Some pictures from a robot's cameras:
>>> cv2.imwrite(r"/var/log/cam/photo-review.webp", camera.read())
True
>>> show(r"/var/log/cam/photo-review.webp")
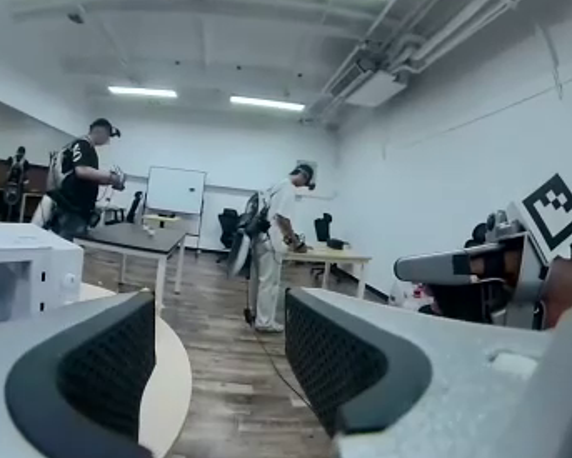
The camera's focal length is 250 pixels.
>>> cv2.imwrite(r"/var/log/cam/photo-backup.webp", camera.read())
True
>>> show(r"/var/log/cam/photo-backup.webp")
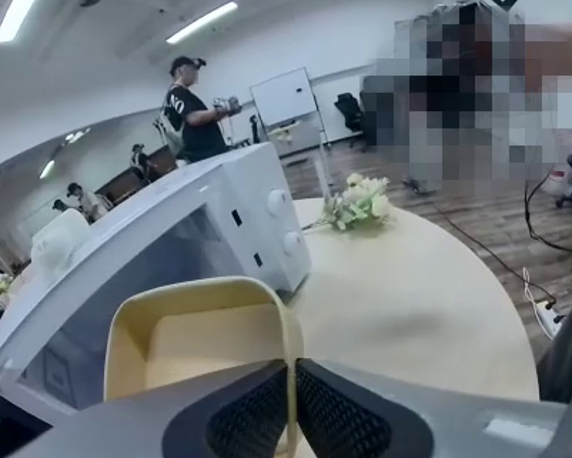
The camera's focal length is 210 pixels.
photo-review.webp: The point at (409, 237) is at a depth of 3.42m.
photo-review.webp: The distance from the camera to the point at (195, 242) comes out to 5.21m.
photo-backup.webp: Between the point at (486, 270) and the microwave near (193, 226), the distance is 0.50m.
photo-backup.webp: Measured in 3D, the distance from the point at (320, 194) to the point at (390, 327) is 2.49m.
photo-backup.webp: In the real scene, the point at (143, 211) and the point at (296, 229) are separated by 0.23m, point to point.
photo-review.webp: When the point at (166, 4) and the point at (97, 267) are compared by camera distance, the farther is the point at (97, 267).
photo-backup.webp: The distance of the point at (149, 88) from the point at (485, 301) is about 5.66m.
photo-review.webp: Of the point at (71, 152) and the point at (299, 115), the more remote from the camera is the point at (299, 115).
